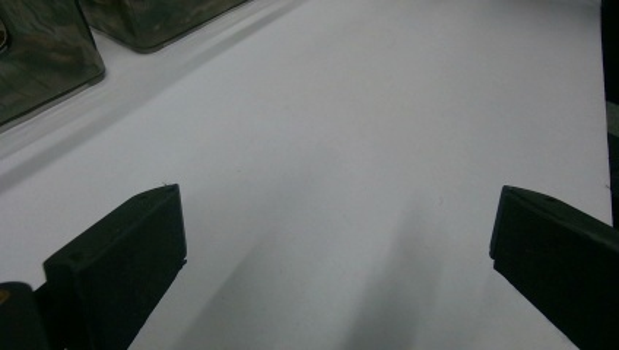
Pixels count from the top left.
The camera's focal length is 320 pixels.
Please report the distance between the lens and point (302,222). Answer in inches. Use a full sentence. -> The camera is separated from point (302,222) by 5.2 inches.
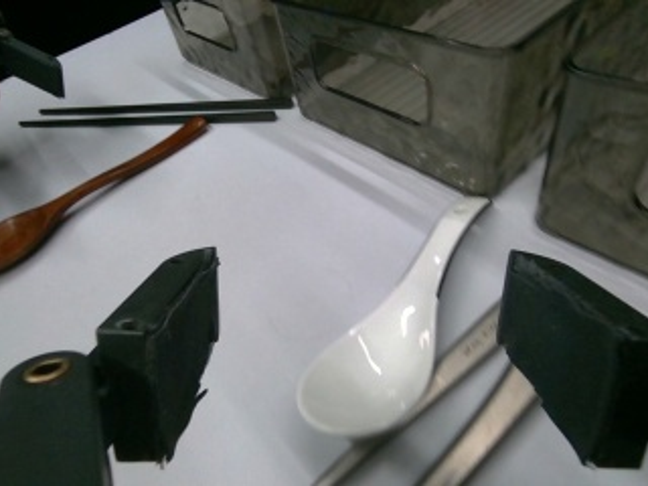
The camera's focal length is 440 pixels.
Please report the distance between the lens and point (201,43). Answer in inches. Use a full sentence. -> The camera is separated from point (201,43) by 13.7 inches.
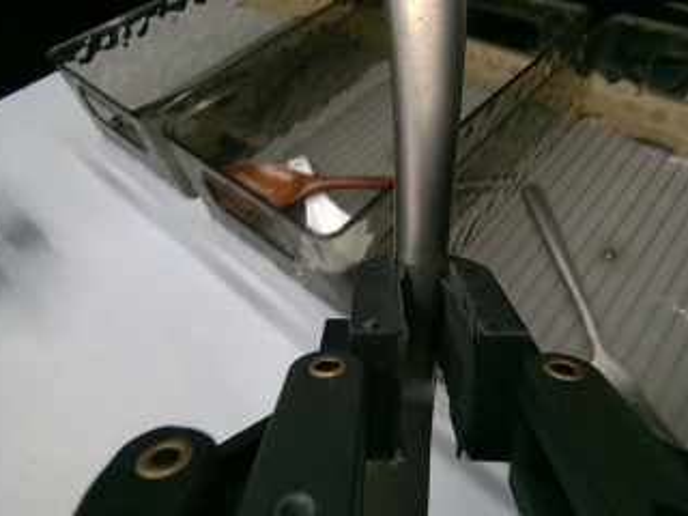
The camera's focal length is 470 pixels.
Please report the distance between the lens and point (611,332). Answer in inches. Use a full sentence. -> The camera is separated from point (611,332) by 9.6 inches.
